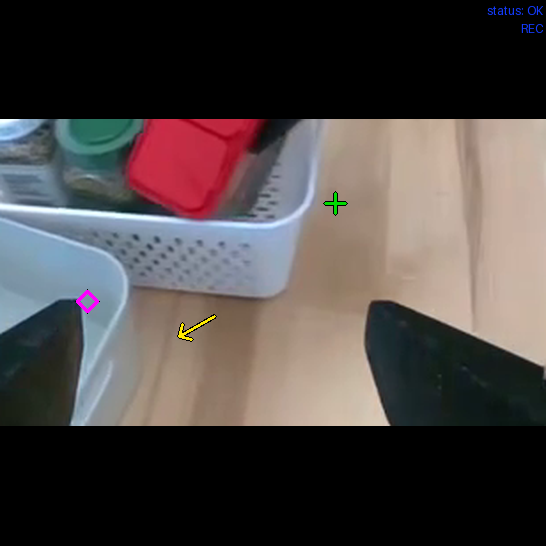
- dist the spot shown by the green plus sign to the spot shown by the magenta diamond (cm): 16.8
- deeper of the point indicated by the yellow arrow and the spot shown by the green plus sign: spot shown by the green plus sign
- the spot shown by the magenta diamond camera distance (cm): 30.4
